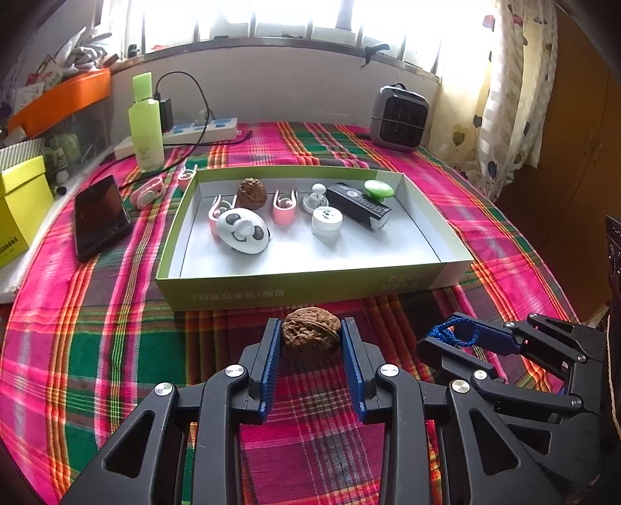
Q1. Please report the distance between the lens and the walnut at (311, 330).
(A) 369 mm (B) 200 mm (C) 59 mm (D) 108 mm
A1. D

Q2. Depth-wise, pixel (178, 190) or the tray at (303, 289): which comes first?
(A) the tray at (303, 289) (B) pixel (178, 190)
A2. A

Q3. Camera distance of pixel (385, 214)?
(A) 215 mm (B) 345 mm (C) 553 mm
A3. A

